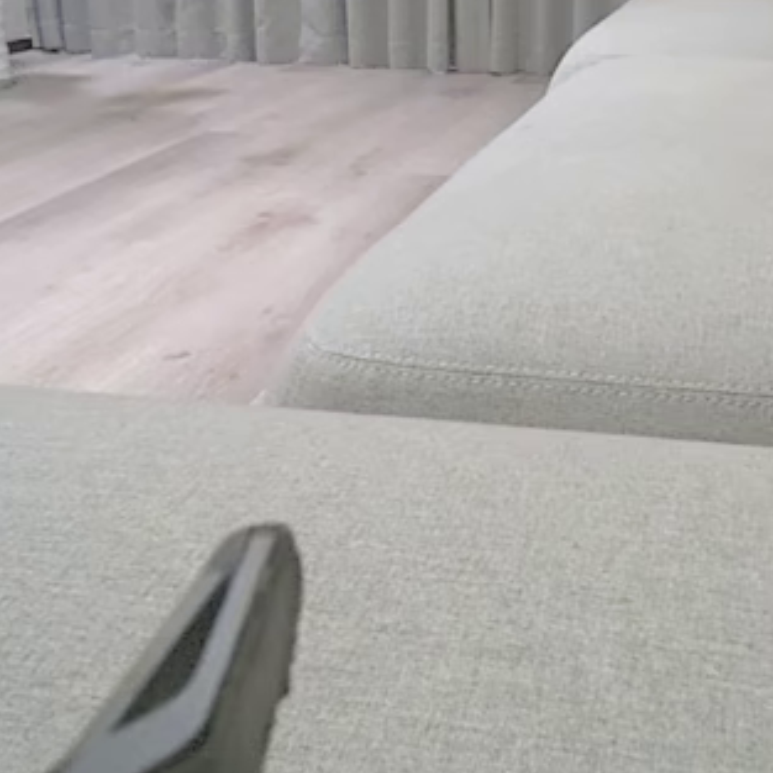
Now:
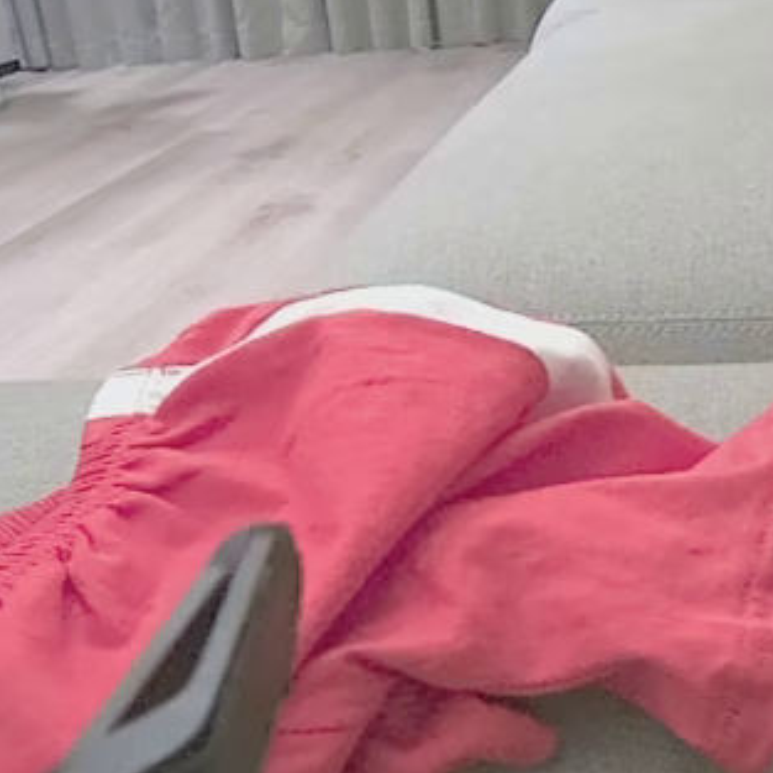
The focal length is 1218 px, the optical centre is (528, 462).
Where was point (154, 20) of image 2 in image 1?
[172, 14]
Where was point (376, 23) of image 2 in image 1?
[395, 41]
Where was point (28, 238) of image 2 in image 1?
[23, 220]
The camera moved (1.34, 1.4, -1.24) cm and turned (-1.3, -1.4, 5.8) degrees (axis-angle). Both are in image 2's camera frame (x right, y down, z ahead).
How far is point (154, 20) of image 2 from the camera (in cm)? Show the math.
In image 1: (172, 14)
Lens distortion: small
Corrected for the turn = (172, 14) rotated by (1.3, 1.4, -5.8) degrees = (156, 23)
Parallax in y = 23 − 20 = 3 px, too small to triangulate
Estimated depth ≈ 379.4 cm
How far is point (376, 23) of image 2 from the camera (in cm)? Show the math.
In image 1: (395, 41)
Lens distortion: small
Corrected for the turn = (395, 41) rotated by (1.3, 1.4, -5.8) degrees = (381, 25)
Parallax in x = 381 − 376 = 5 px, too small to triangulate
Estimated depth ≈ 369.7 cm
